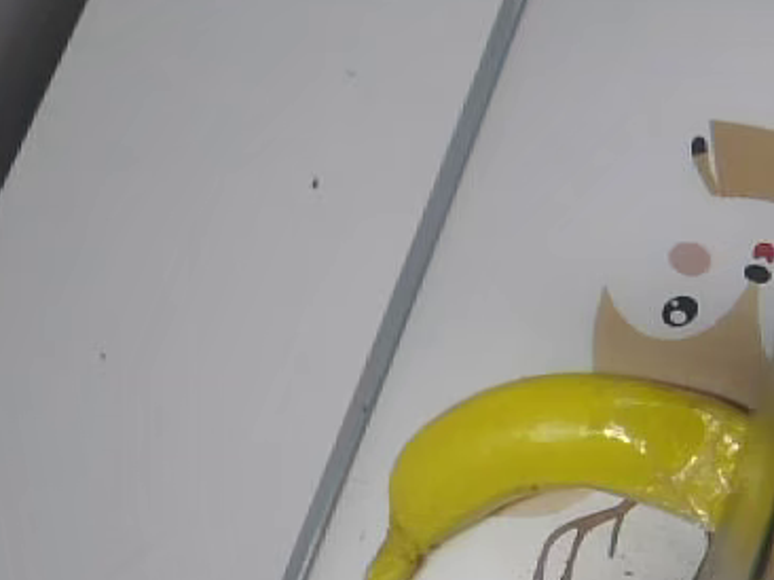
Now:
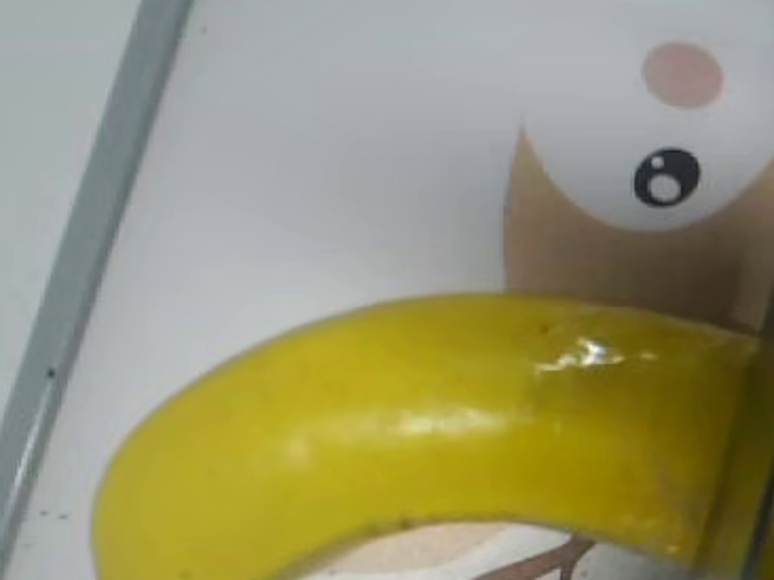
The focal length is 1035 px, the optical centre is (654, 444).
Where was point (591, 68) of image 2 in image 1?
[641, 256]
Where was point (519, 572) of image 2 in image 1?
[593, 519]
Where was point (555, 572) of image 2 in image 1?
[613, 520]
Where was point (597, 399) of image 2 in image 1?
[626, 419]
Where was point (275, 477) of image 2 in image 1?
[476, 454]
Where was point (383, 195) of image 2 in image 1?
[533, 320]
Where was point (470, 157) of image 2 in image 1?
[578, 301]
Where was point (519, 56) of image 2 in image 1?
[605, 250]
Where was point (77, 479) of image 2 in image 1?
[374, 463]
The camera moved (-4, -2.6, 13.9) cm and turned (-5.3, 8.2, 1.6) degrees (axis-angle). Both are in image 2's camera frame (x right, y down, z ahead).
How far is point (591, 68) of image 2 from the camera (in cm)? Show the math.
In image 1: (641, 256)
Lens distortion: small
Corrected for the turn = (641, 256) rotated by (5.3, -8.2, -1.6) degrees = (483, 154)
Shift in x = 483 − 591 = -108 px
Pixels from centre = 483 − 654 = -171 px
Depth = (focal length × move right − pixels from centre × move ahead) ÷ shift = (1035 × (-4) − (-171) × 13.9) ÷ (-108) = (-4140 − (-2376.9)) ÷ (-108) = -1763.1 ÷ (-108) = 16.3 cm
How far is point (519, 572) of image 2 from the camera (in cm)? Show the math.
In image 1: (593, 519)
Lens distortion: small
Corrected for the turn = (593, 519) rotated by (5.3, -8.2, -1.6) degrees = (443, 427)
Shift in y = 427 − 572 = -145 px
Pixels from centre = 427 − 444 = -17 px
Depth = (focal length × move down − pixels from centre × move ahead) ÷ shift = (1035 × (-2.6) − (-17) × 13.9) ÷ (-145) = (-2691 − (-236.3)) ÷ (-145) = -2454.7 ÷ (-145) = 16.9 cm
